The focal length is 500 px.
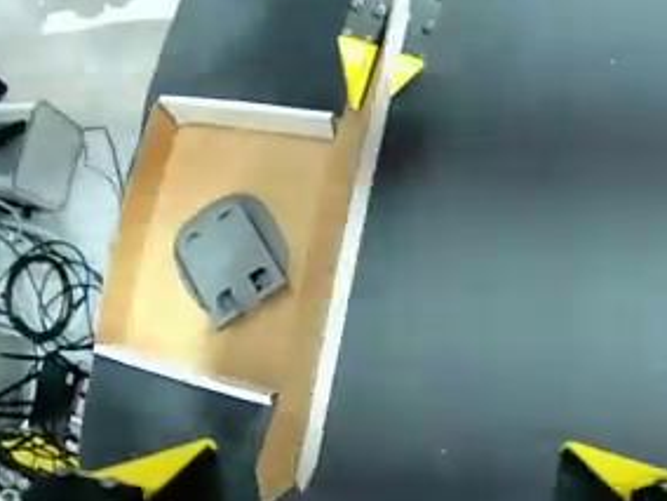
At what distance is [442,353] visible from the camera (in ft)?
1.117

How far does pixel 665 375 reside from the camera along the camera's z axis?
0.315m

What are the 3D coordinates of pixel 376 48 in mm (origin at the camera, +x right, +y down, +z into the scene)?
(21, -106, 243)

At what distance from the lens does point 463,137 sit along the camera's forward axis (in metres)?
0.368

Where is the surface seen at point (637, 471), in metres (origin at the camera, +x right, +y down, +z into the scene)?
(0.057, 0.042, 0.074)

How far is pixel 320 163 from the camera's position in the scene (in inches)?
14.65

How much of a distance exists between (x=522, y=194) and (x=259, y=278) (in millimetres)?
207

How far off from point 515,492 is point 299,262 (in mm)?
236

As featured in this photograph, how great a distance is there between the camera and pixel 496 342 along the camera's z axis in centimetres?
33.8

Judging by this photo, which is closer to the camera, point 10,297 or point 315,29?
point 315,29

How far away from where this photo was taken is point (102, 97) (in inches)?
50.82

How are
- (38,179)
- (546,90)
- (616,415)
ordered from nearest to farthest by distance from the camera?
1. (616,415)
2. (546,90)
3. (38,179)

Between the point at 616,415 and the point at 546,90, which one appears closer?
the point at 616,415

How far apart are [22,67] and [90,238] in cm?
83.2

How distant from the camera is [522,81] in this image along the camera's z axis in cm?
37.2

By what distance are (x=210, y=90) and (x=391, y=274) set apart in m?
0.220

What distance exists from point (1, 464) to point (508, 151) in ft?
4.966

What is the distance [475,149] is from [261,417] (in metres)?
0.260

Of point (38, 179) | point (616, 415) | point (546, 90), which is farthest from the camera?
point (38, 179)

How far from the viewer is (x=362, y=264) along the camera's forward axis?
14.12 inches

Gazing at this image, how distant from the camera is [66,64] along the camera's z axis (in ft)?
4.411

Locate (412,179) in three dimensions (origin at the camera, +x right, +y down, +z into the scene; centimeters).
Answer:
(5.9, -5.3, 36.6)
